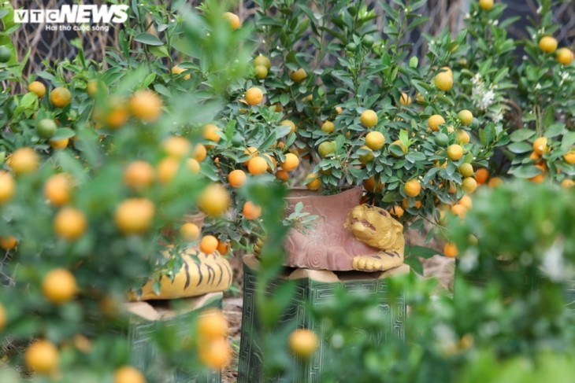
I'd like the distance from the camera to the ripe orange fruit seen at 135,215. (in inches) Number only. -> 31.2
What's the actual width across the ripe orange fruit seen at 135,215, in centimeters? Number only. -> 3.3
